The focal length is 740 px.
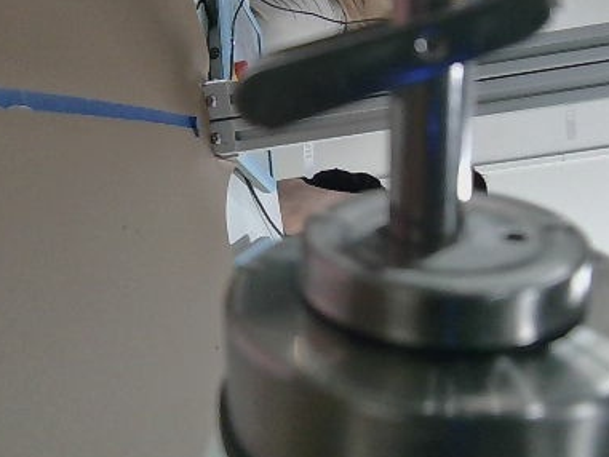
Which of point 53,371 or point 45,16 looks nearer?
point 53,371

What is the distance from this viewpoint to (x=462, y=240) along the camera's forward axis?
0.550 ft

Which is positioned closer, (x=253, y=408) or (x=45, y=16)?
(x=253, y=408)

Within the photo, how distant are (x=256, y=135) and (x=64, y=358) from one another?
308 millimetres

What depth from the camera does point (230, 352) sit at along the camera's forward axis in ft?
0.543

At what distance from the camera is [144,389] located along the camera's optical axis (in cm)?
46.7

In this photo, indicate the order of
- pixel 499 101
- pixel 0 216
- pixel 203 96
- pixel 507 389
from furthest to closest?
pixel 203 96, pixel 499 101, pixel 0 216, pixel 507 389

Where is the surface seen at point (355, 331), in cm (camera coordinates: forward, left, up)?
(15.6, -1.1, -2.2)

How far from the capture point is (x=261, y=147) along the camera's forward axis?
639mm

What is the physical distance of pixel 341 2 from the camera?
5.362ft

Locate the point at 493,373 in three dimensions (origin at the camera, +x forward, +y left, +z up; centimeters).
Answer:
(14.4, -3.7, -2.8)

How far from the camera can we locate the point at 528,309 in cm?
14.8

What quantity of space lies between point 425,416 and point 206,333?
46.7 centimetres

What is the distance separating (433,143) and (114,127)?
34.8 centimetres

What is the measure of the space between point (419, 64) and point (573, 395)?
7.2 centimetres

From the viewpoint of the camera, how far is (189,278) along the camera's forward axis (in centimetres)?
56.6

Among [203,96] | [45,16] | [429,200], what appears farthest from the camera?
[203,96]

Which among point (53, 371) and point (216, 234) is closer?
point (53, 371)

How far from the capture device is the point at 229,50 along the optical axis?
1.035 m

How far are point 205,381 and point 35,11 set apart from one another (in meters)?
0.300

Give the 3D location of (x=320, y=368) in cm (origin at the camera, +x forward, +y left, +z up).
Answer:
(14.8, -0.3, -2.8)

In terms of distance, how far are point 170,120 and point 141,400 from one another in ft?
0.712

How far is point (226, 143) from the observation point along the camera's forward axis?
2.102 ft
